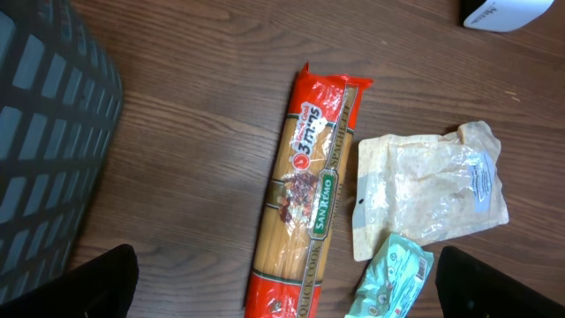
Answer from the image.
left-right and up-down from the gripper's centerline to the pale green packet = Right: 14.0 cm, then down: 19.7 cm.
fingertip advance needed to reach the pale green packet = 18.1 cm.
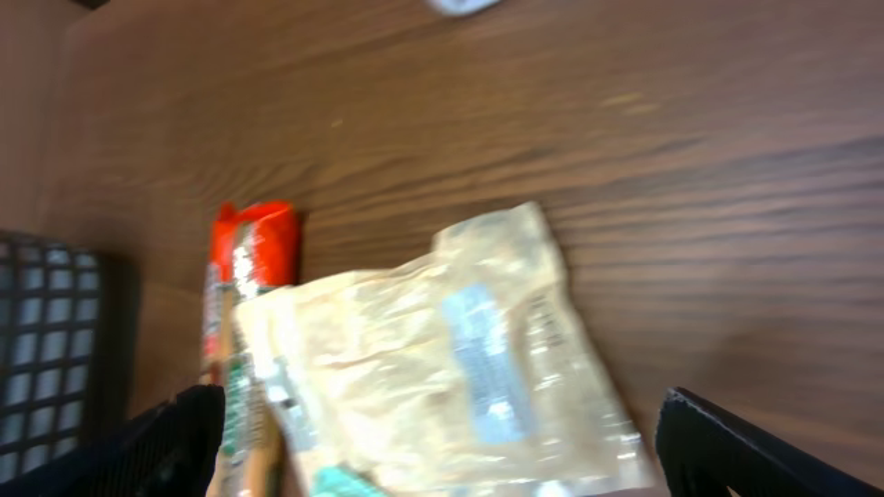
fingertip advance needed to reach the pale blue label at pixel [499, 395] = 9.9 cm.
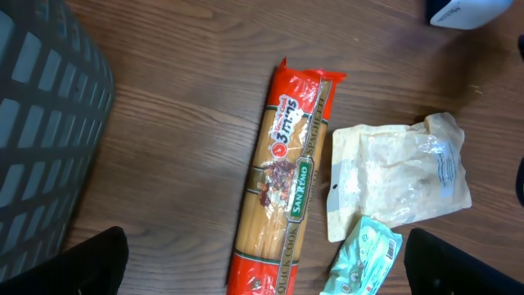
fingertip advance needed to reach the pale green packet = 17.7 cm.
